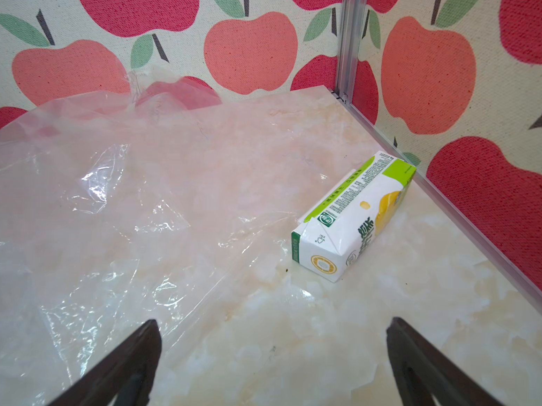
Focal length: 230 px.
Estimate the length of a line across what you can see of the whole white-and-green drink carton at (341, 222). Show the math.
Physical size ≈ 14.9 cm
Opposite edges: (303, 266), (399, 158)
Size in the image = √((399 - 303)² + (266 - 158)²) = 144 px
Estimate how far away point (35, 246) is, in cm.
26.8
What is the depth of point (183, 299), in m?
0.21
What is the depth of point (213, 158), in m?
0.36
